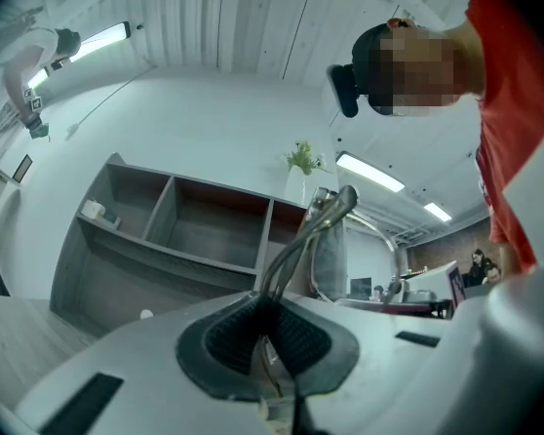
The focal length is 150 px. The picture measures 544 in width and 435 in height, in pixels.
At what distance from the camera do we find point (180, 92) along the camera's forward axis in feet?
2.613

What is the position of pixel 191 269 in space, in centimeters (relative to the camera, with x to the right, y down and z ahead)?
(-24.4, 16.2, 39.7)

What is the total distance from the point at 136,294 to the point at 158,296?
83 mm

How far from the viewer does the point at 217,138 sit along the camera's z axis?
2.173 feet

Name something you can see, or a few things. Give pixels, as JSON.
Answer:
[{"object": "folded temples", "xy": [290, 256]}, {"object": "lens", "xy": [332, 249]}]

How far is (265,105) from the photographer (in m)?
0.892

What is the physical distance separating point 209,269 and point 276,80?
1743mm

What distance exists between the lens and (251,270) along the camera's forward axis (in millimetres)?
336

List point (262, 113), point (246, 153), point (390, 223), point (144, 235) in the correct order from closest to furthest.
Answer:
point (144, 235) < point (246, 153) < point (262, 113) < point (390, 223)

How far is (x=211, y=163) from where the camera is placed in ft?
1.940

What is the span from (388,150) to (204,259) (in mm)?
2609

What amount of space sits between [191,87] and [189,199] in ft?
3.640

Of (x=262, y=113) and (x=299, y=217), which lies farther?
(x=262, y=113)

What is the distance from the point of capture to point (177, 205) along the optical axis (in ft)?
1.446

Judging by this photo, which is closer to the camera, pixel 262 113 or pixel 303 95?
pixel 262 113

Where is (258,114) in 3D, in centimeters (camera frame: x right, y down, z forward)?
(-7.5, -66.0, 82.4)

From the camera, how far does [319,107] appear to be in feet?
3.573

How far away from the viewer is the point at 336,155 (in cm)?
206.3
